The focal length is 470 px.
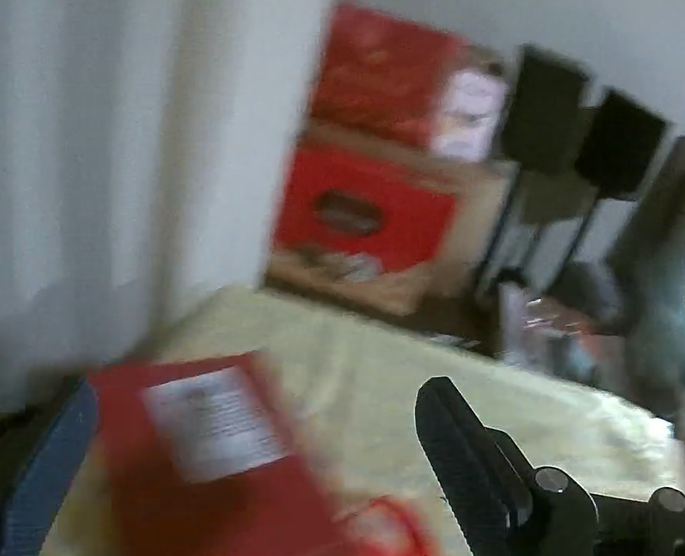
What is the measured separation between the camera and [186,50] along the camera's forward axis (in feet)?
1.138

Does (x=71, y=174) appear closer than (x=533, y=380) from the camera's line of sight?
Yes

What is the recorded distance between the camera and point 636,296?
101.4 cm

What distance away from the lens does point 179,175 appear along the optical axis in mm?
415

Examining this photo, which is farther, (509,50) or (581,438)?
(509,50)

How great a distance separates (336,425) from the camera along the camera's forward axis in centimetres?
37.3

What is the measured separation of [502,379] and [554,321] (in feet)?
1.699

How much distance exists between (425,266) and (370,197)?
0.518 feet

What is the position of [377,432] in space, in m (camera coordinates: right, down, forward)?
(0.031, 0.127, 0.375)

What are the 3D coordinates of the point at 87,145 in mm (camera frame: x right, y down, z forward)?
(-204, -109, 333)

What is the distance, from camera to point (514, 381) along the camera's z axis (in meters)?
0.472

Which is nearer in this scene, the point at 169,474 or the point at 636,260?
the point at 169,474

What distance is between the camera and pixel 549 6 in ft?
3.008

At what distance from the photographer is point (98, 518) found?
0.764 ft

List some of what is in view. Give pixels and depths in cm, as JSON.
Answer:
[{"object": "red gift box", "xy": [213, 499], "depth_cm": 16.8}]

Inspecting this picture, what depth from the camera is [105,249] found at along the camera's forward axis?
0.410 meters

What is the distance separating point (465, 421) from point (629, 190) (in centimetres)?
110.3

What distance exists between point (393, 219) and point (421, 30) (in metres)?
0.313
